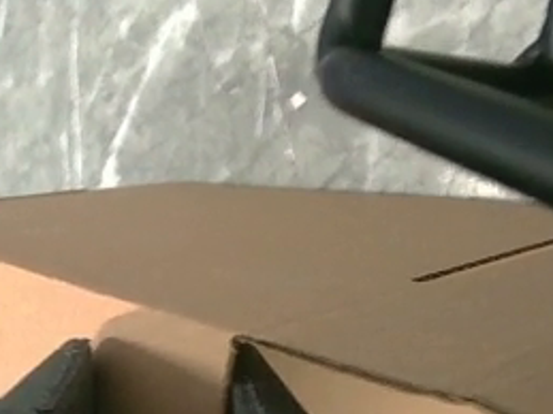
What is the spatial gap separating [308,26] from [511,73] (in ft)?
0.705

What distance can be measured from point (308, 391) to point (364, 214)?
118mm

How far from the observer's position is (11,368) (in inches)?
6.92

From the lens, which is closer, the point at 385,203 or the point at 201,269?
the point at 201,269

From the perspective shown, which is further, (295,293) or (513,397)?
(295,293)

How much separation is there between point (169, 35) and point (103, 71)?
51 mm

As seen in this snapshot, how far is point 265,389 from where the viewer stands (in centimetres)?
11.7

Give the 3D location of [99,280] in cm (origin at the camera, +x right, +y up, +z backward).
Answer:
(-3.5, -1.4, -16.1)

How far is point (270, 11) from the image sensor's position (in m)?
0.308

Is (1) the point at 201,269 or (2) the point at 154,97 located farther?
(2) the point at 154,97

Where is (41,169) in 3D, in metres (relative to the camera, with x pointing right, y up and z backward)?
(-0.123, 0.019, -0.431)

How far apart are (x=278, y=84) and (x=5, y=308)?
15.7cm

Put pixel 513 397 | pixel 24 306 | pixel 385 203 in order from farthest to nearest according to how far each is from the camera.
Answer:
pixel 385 203 > pixel 24 306 > pixel 513 397

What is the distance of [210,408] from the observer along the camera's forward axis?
126mm

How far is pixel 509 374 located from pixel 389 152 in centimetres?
16.0

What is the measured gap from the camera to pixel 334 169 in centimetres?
29.0

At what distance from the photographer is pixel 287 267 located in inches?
6.87

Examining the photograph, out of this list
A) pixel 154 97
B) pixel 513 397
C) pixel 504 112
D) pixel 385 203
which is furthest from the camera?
pixel 154 97

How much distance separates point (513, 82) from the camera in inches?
3.39

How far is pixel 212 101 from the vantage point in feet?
1.091

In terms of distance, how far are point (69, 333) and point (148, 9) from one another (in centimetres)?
22.7

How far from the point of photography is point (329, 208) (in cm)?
25.0

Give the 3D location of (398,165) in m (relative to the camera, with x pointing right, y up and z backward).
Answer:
(0.038, 0.013, -0.272)
